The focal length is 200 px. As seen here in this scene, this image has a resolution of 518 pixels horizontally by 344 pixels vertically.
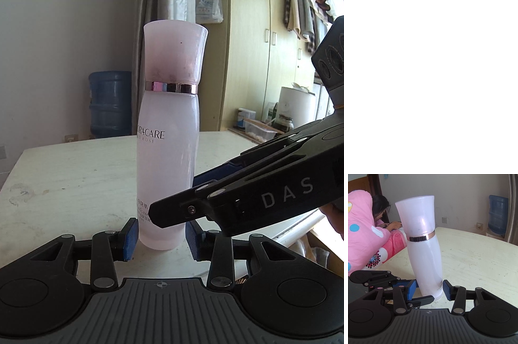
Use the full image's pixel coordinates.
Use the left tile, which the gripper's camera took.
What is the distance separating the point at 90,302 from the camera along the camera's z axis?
0.160ft

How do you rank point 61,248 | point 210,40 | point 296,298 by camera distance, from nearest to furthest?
1. point 296,298
2. point 61,248
3. point 210,40

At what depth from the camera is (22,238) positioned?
5.90 inches

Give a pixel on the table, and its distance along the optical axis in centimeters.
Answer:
[66,185], 24.8 centimeters

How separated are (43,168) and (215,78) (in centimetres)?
98.5

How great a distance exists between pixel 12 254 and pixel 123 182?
6.84 inches

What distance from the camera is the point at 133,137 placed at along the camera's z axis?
0.46 metres

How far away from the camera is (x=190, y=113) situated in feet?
0.41

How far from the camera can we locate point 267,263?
68 mm

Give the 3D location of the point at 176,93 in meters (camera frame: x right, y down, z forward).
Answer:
(0.003, -0.048, 0.117)

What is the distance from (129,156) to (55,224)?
0.20m

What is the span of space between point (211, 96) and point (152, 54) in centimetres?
104.7

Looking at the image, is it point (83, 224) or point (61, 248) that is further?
point (83, 224)

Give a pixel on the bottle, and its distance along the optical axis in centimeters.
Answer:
(168, 164), 13.1 centimeters

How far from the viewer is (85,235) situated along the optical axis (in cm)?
17.2

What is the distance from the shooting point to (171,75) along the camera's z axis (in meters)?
0.11

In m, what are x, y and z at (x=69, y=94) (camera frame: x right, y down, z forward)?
(-0.614, -0.476, 1.027)

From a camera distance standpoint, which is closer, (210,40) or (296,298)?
(296,298)

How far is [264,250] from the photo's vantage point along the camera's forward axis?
0.08 metres
